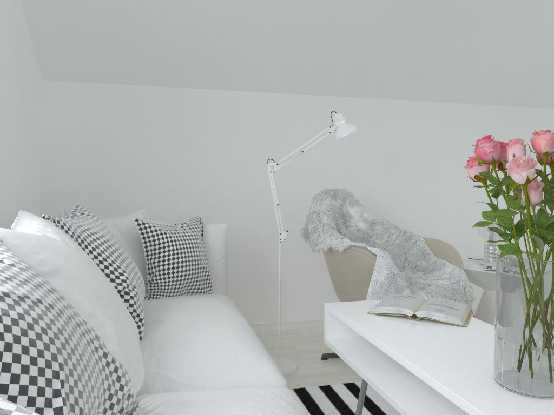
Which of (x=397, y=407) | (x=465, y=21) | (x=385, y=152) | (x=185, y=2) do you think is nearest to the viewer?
(x=397, y=407)

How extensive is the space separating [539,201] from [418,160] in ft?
8.84

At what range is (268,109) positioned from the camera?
3.34 meters

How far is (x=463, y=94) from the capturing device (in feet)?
11.9

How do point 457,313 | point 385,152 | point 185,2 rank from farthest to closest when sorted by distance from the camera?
point 385,152 → point 185,2 → point 457,313

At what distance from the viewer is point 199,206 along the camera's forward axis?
3249mm

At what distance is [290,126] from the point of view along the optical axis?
338cm

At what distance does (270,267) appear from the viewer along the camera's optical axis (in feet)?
11.1

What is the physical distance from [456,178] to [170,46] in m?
2.33

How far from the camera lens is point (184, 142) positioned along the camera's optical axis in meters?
3.20

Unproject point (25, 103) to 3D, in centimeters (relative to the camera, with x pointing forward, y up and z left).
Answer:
(257, 56, 134)

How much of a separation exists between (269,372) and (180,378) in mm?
271

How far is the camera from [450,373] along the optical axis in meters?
1.20

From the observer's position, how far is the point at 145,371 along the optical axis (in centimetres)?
143

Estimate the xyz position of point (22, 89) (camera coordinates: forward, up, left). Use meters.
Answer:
(2.50, 0.62, 1.33)

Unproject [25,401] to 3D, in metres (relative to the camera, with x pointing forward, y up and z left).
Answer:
(0.69, -0.28, 0.36)

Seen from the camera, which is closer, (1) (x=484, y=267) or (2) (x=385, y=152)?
(1) (x=484, y=267)

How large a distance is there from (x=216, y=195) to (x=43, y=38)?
4.53ft

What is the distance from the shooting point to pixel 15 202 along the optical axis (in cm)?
238

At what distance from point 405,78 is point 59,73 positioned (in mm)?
2280

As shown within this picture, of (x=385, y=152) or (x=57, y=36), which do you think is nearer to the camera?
(x=57, y=36)

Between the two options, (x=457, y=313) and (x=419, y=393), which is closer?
(x=419, y=393)

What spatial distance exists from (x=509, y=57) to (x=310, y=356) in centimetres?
243
